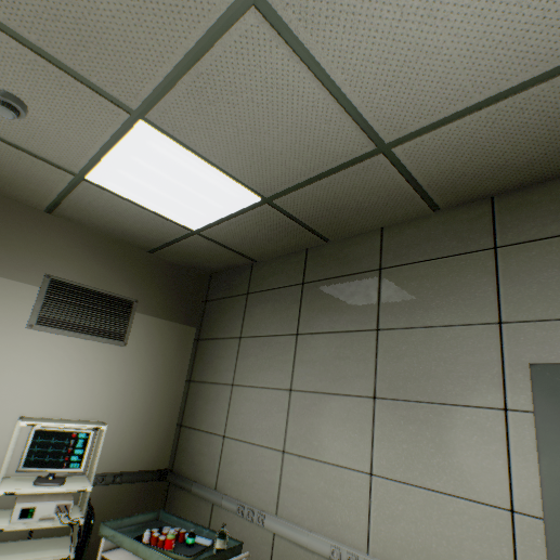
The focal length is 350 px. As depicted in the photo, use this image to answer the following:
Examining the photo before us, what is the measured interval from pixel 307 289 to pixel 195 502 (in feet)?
7.64

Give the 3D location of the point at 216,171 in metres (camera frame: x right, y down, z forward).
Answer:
(-0.43, -0.74, 2.43)

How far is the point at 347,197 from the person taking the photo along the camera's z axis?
2496mm

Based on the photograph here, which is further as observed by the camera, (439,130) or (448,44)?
(439,130)

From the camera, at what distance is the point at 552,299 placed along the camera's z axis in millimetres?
1816

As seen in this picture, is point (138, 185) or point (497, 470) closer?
point (497, 470)

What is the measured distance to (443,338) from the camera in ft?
7.11

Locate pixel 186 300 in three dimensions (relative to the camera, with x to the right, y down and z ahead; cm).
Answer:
(-113, 26, 433)

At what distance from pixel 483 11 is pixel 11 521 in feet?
12.5

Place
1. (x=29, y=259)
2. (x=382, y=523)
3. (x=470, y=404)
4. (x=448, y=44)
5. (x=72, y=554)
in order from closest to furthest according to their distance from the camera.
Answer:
1. (x=448, y=44)
2. (x=470, y=404)
3. (x=382, y=523)
4. (x=72, y=554)
5. (x=29, y=259)

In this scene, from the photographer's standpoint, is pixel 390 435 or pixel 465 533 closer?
pixel 465 533

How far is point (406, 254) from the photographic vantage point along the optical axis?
2.57 meters

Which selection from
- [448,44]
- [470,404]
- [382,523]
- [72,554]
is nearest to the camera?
[448,44]

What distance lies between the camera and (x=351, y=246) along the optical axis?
9.79ft

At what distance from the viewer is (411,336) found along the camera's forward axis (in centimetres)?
233

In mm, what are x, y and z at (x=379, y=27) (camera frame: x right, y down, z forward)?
(399, -996, 1388)

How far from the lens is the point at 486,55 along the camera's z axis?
1.42m

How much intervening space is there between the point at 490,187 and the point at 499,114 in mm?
618

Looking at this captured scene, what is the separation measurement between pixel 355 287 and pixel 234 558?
2.02 meters

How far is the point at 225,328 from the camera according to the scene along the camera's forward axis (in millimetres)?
3912

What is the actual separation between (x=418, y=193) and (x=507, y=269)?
75cm

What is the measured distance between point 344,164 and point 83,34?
4.71ft

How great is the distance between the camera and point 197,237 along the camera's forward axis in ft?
11.5
